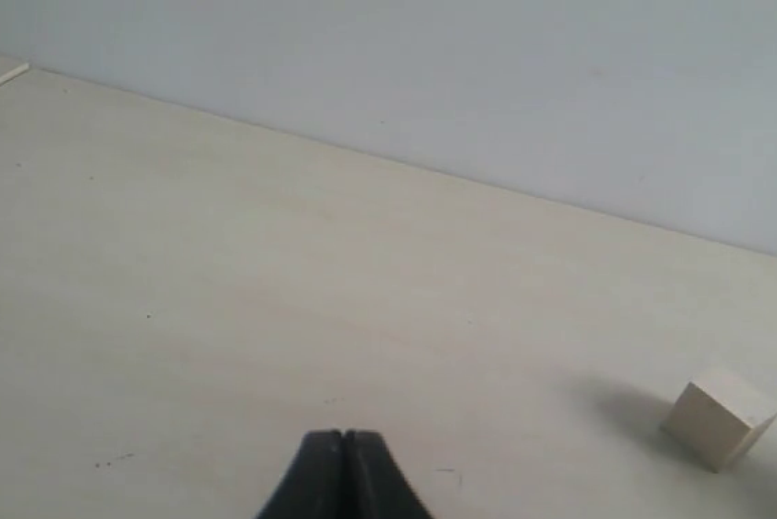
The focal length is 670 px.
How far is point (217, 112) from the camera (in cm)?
68.1
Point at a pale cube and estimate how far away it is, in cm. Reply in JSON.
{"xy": [724, 417], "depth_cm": 39.2}
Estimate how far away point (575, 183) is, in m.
0.657
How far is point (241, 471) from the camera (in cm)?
33.6
